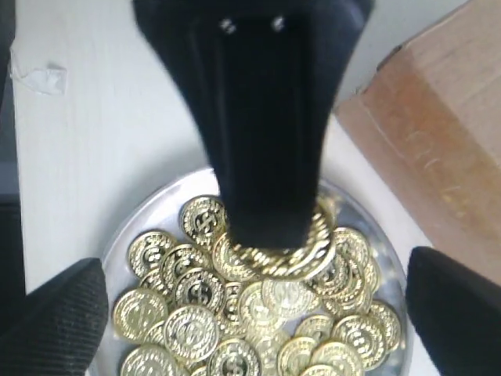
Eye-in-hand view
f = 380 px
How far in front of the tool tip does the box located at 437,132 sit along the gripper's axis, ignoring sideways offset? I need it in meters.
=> 0.088 m
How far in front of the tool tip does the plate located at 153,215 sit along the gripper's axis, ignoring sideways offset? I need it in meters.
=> 0.133 m
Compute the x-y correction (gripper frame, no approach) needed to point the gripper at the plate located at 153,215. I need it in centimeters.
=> left: 6.4 cm, down: 4.4 cm
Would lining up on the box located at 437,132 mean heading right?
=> yes
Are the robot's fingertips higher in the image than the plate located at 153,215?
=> no
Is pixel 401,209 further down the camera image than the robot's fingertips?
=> no
